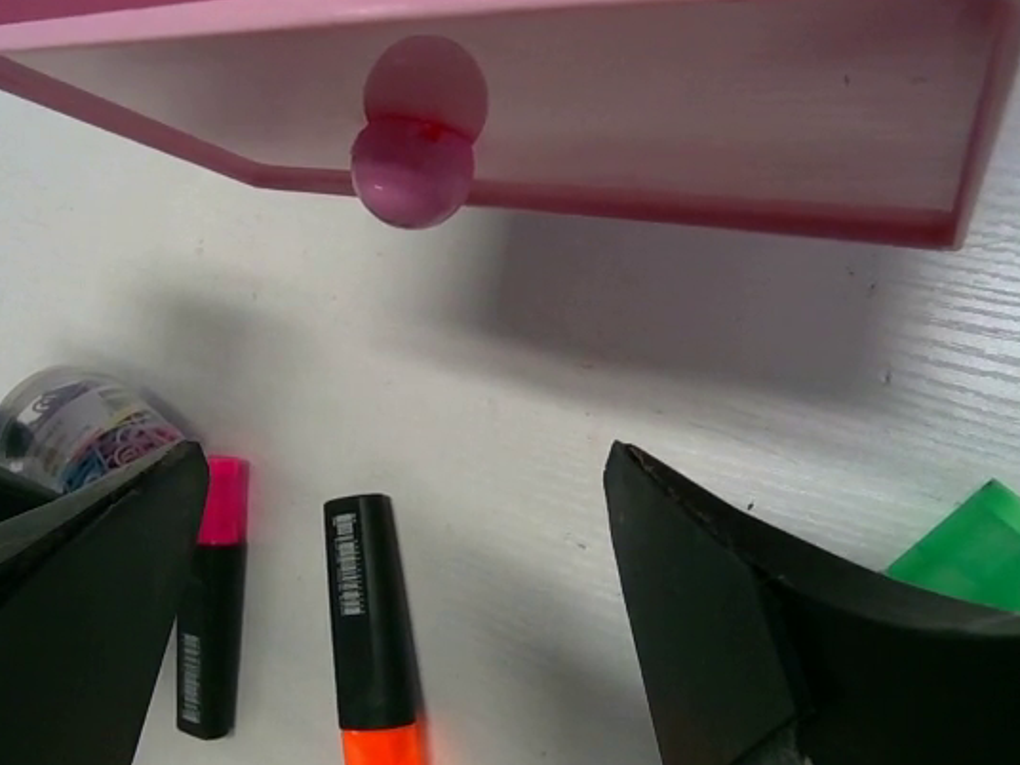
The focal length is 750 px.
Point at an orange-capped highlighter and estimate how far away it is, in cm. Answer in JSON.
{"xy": [370, 619], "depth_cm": 23.8}
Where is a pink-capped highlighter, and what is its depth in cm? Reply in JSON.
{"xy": [210, 613], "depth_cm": 27.7}
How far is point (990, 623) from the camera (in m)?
0.061
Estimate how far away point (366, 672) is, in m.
0.235
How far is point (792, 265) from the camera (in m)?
0.194
